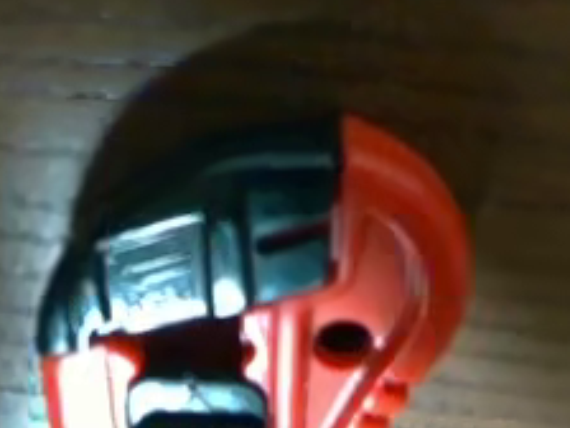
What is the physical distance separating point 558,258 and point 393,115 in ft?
0.073

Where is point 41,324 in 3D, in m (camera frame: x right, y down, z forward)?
(-0.022, 0.010, 0.074)

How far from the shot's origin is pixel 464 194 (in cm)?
7.6

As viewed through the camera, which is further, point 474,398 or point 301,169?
point 474,398

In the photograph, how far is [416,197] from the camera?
6.9 cm

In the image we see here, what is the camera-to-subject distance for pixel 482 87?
7.2 cm

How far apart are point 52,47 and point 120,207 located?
0.049 ft

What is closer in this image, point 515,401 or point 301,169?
point 301,169

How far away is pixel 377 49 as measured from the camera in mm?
70

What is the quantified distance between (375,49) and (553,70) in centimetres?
1.5

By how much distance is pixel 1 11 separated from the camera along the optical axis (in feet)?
0.226

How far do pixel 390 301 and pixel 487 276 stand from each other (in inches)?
0.51

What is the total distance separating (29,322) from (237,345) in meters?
0.024

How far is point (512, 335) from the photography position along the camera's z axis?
84 millimetres

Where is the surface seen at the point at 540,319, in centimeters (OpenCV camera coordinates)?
(2.6, 1.1, 8.3)

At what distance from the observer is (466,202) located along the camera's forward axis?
0.077 meters

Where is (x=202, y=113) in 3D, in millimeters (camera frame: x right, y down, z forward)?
(-7, -9, 73)

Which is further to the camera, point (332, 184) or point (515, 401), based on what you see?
point (515, 401)

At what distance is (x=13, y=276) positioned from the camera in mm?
81

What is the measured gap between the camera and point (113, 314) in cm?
7.1
